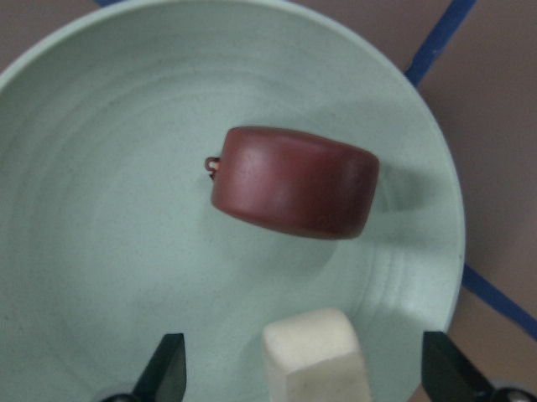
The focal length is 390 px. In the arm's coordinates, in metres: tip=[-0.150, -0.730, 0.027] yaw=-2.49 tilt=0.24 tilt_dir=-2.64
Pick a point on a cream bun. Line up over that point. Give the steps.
Cream bun: pixel (317, 355)
Spot straight below the gripper: (300, 341)
Offset right in the picture ≈ -0.001 m
Offset up in the picture ≈ 0.006 m (measured in the arm's xy plane; from this camera angle, the point appears below the landing spot)
Picture right, in the arm's axes = (cos(yaw), sin(yaw)) = (cos(-2.49), sin(-2.49)) = (-0.795, -0.606)
Picture up, in the arm's axes = (-sin(yaw), cos(yaw)) = (0.606, -0.795)
Move = offset right × picture right + offset up × picture up = -0.001 × (-0.795, -0.606) + 0.006 × (0.606, -0.795) = (0.004, -0.004) m
Goal = tip + move = (-0.150, -0.730) + (0.004, -0.004) = (-0.146, -0.734) m
Distance to move = √(0.004² + (-0.004)²) = 0.006 m
Lined up before the move (within 0.02 m)? 0.006 < 0.02, so yes
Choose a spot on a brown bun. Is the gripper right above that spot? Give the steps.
Brown bun: pixel (294, 182)
Spot straight below the gripper: (300, 341)
Offset right in the picture ≈ -0.009 m
Offset up in the picture ≈ 0.069 m
Picture right, in the arm's axes = (cos(yaw), sin(yaw)) = (cos(-2.49), sin(-2.49)) = (-0.795, -0.606)
Picture up, in the arm's axes = (-sin(yaw), cos(yaw)) = (0.606, -0.795)
Move = offset right × picture right + offset up × picture up = -0.009 × (-0.795, -0.606) + 0.069 × (0.606, -0.795) = (0.049, -0.049) m
Goal = tip + move = (-0.150, -0.730) + (0.049, -0.049) = (-0.101, -0.779) m
Distance to move = √(0.049² + (-0.049)²) = 0.069 m
Lined up (within 0.02 m)? 0.069 ≥ 0.02, so no
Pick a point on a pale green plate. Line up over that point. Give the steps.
Pale green plate: pixel (93, 251)
Spot straight below the gripper: (300, 341)
Offset right in the picture ≈ -0.080 m
Offset up in the picture ≈ 0.041 m
Picture right, in the arm's axes = (cos(yaw), sin(yaw)) = (cos(-2.49), sin(-2.49)) = (-0.795, -0.606)
Picture up, in the arm's axes = (-sin(yaw), cos(yaw)) = (0.606, -0.795)
Move = offset right × picture right + offset up × picture up = -0.080 × (-0.795, -0.606) + 0.041 × (0.606, -0.795) = (0.088, 0.016) m
Goal = tip + move = (-0.150, -0.730) + (0.088, 0.016) = (-0.062, -0.714) m
Distance to move = √(0.088² + 0.016²) = 0.089 m
Lined up before the move (within 0.02 m)? 0.089 ≥ 0.02, so no
